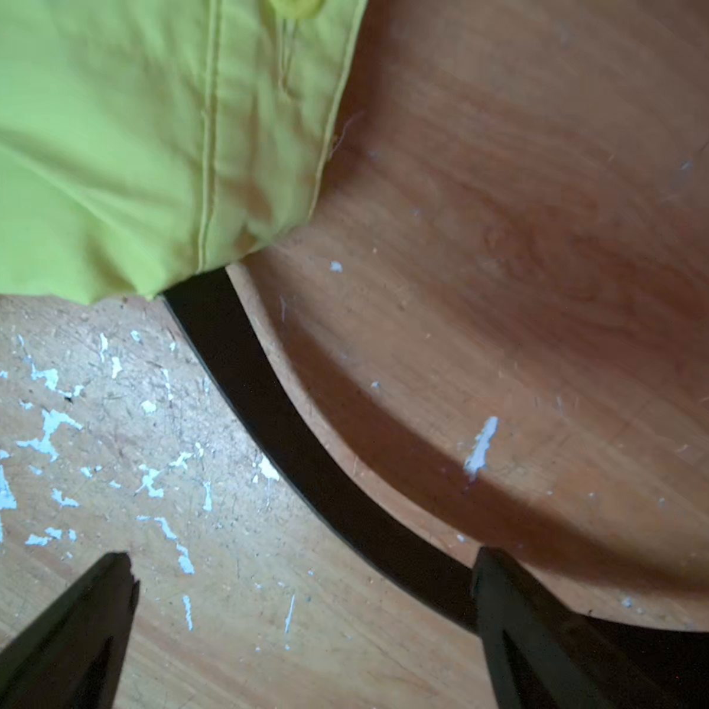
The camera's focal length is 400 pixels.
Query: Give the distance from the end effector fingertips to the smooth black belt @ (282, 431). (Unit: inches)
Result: 2.7 in
